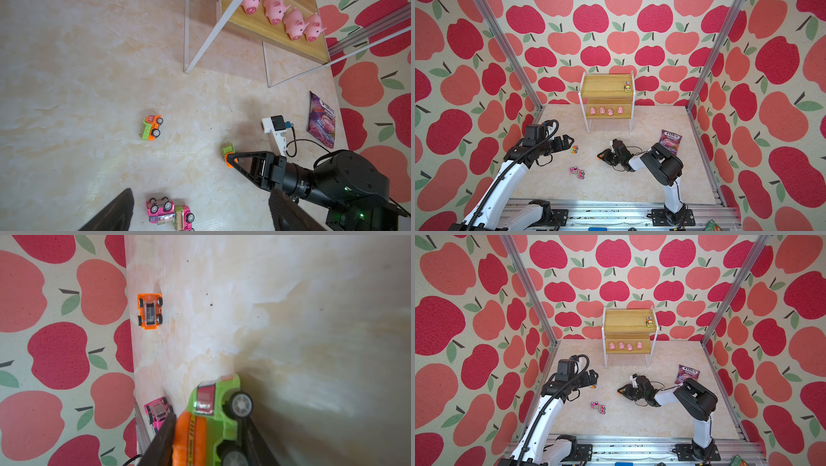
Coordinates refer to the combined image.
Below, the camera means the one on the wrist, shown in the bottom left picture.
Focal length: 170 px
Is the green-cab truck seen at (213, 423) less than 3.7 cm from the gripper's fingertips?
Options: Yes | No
Yes
